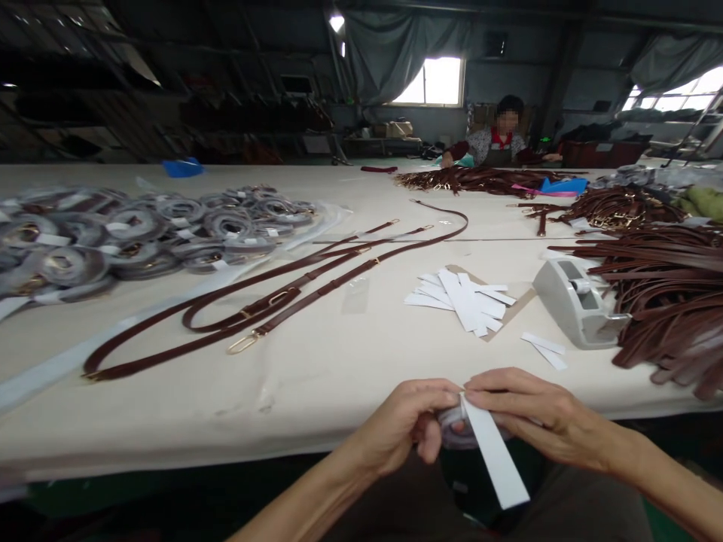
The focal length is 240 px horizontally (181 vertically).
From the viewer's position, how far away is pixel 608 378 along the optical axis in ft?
0.878

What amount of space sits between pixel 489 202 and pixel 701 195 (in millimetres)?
821

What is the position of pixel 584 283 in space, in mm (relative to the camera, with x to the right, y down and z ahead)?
(388, 33, 332)

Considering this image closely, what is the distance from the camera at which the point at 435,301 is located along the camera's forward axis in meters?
0.473

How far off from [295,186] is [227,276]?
77.4cm

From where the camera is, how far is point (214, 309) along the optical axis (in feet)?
1.942

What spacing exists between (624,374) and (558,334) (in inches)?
4.49

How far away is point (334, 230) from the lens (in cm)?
82.2

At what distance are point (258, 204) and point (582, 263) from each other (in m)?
1.030

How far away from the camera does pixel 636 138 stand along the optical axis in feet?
7.635

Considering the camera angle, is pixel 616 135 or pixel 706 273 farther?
pixel 616 135

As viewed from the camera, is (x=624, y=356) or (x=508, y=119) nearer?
(x=624, y=356)

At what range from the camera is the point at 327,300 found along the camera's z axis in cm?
54.3

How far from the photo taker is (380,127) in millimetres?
4999

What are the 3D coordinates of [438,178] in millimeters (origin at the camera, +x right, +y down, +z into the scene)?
(380, -632, 1167)

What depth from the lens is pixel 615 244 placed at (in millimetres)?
464

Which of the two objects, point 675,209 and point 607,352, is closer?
point 607,352

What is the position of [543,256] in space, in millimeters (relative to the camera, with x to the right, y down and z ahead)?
(481, -52, 540)

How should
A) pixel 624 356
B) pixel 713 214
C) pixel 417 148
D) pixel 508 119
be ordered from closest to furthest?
pixel 624 356
pixel 713 214
pixel 508 119
pixel 417 148

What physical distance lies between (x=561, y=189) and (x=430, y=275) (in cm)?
100.4

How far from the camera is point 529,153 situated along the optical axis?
1.481 m

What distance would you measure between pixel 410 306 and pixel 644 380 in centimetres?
41.2

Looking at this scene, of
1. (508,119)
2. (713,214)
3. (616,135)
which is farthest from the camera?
(616,135)
